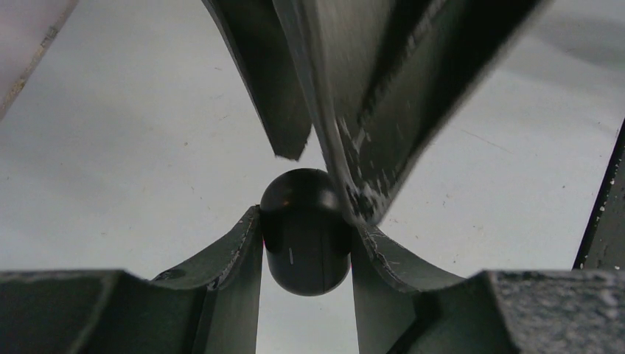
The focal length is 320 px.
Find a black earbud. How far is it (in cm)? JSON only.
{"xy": [306, 231], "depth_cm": 13.0}
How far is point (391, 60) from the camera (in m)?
0.078
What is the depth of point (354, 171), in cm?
8.6
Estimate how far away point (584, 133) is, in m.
0.356
